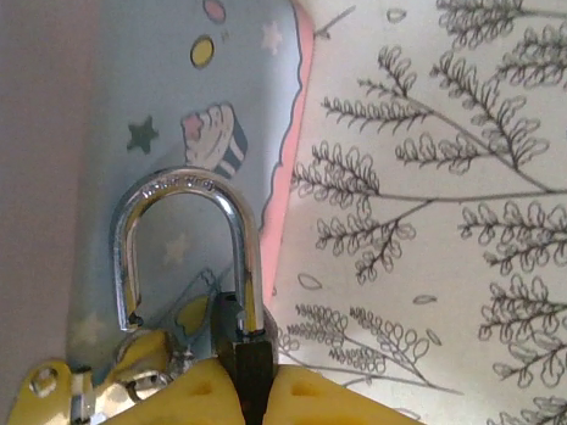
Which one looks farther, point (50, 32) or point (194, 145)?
point (194, 145)

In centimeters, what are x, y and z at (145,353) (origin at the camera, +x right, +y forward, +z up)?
(-2.7, 9.2, -2.8)

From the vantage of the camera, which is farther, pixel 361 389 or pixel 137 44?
pixel 361 389

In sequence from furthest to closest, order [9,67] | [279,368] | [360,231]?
[360,231]
[279,368]
[9,67]

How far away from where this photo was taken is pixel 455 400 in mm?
100

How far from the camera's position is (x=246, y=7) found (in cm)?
9.7

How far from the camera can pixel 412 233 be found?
0.103 metres

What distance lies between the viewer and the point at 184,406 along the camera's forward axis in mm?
74

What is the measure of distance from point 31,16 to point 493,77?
79 mm

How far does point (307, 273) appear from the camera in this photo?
4.76 inches

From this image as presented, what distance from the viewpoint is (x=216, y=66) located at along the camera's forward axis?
0.306 feet

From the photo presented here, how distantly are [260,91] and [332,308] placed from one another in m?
0.054

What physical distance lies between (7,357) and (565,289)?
9.5 centimetres

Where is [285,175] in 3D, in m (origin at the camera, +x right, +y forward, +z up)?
(0.000, 0.119, 0.009)

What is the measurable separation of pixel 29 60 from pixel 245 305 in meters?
0.053

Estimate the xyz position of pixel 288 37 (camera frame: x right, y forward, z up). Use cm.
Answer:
(0.1, 10.8, 4.0)

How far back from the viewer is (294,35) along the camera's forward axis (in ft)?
0.358

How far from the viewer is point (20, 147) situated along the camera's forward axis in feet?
0.217

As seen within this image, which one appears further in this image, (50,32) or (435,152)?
(435,152)

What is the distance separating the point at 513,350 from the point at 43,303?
0.085 m

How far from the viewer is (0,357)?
70mm

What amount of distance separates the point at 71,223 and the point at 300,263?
62mm

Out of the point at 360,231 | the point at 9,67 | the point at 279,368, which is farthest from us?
the point at 360,231
